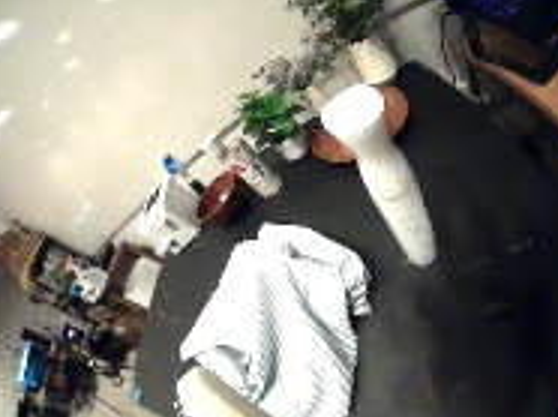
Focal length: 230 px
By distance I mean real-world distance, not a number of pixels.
The distance separating the spot at [229, 22] and the spot at [403, 358] is roughly 0.91 meters.
The distance separating the spot at [454, 235] and the spot at [283, 265] is roughly 0.27 meters.
The distance separating the spot at [265, 151] and the spot at [229, 82] is roughly 0.28 meters.
